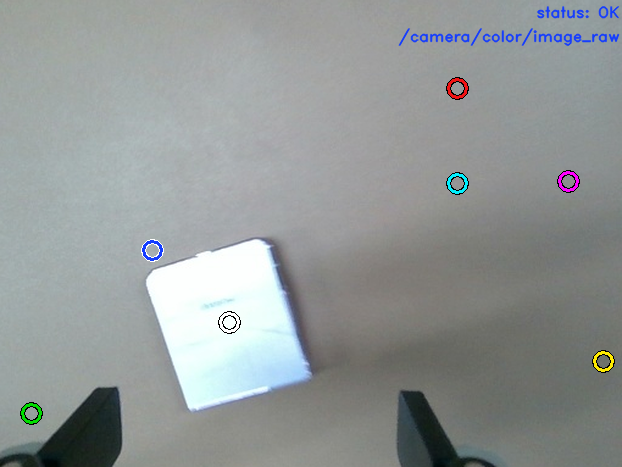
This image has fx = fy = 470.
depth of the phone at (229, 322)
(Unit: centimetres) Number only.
28.1
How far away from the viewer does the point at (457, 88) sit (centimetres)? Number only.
27.7
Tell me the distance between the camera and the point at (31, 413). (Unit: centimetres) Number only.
29.0
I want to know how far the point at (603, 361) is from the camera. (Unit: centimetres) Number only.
28.3
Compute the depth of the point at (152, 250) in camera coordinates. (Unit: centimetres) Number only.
28.4
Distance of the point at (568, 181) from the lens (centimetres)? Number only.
27.8
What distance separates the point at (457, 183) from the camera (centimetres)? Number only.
28.0
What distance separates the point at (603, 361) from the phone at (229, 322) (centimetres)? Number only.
22.2
